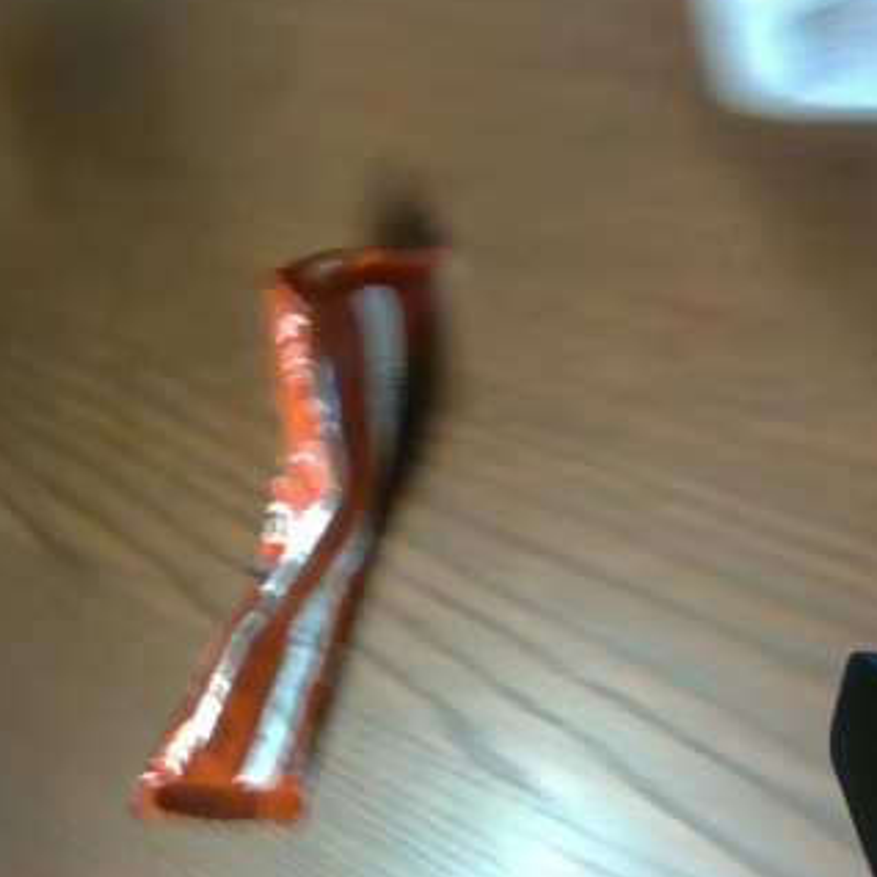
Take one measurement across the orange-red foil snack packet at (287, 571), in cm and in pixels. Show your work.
Physical size ~ 16.9 cm
Edge pixels: (222, 816), (373, 248)
Apparent size = sqrt((373 - 222)**2 + (816 - 248)**2) = 588 px
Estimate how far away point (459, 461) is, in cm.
25.0
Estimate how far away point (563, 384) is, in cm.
23.6
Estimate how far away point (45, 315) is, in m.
0.34
